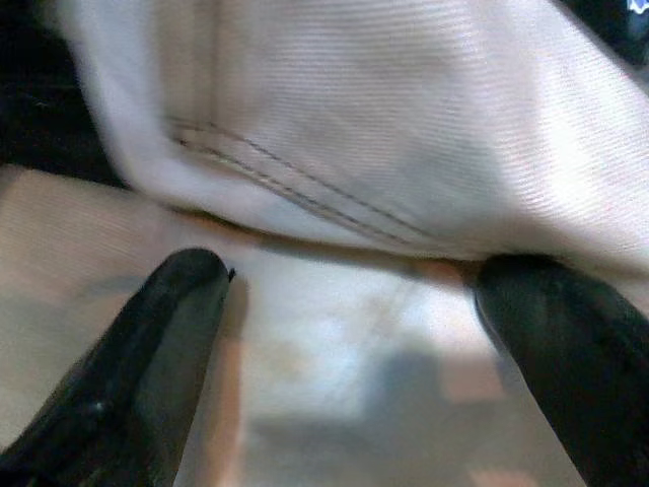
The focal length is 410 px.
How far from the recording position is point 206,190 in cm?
9.1

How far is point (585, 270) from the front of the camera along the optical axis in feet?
0.263

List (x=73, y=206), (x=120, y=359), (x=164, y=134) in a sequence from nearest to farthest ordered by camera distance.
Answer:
(x=120, y=359)
(x=164, y=134)
(x=73, y=206)

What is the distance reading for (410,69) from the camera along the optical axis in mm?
63

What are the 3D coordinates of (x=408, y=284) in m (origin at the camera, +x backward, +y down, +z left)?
(-0.101, 0.011, -0.021)

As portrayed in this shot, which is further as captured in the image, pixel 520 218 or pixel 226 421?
pixel 226 421

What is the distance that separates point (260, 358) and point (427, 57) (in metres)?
0.076

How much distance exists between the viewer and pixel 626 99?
7.4 cm

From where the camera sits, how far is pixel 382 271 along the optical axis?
102 millimetres

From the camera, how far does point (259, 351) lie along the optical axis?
101mm

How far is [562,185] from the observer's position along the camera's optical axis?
0.230ft

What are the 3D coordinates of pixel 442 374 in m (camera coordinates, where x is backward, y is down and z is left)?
(-0.098, 0.033, -0.028)

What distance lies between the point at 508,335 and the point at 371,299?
3.2cm

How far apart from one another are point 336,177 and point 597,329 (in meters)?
0.051

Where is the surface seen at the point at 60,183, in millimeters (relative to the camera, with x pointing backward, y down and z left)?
(-121, -16, 78)

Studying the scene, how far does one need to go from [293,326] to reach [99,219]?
0.205ft

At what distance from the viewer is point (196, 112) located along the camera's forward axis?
3.03 inches

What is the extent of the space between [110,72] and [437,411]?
4.20 inches

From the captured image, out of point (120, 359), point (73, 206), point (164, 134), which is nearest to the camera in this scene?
point (120, 359)

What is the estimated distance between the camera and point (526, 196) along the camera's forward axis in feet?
0.224

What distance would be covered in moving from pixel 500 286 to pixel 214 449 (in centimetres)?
7.7

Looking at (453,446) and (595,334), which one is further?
(453,446)
